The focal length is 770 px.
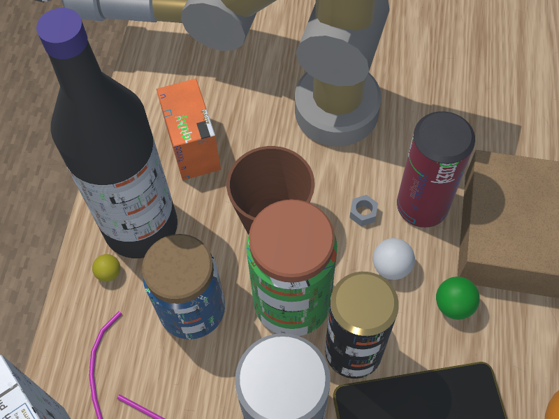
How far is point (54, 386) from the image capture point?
2.317 feet

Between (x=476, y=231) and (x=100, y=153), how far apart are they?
1.139ft

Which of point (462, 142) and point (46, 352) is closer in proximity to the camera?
point (462, 142)

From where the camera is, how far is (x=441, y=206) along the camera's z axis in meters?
0.73

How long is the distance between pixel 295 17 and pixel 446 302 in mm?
390

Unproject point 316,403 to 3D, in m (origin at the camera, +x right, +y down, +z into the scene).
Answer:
(0.028, 0.147, 0.585)

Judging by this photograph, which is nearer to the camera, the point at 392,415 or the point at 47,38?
the point at 47,38

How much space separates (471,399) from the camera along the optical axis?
27.01 inches

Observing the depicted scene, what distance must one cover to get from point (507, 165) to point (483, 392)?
8.55 inches

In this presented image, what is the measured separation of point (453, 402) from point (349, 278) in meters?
0.17

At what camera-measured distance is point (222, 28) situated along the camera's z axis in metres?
0.78

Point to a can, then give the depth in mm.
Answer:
(282,379), 594 mm

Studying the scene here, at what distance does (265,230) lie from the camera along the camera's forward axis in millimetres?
611

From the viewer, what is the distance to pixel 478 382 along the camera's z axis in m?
0.69

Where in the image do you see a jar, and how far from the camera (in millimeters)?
[291, 266], 596 millimeters

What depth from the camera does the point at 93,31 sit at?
199.0cm

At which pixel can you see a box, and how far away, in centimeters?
[189,128], 75.1 centimeters

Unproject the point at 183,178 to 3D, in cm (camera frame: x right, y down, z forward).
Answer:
(-9.9, -3.2, 79.8)

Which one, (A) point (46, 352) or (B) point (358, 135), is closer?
(A) point (46, 352)

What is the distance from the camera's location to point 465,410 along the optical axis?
2.235ft

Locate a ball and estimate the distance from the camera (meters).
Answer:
[106, 267], 0.731 meters
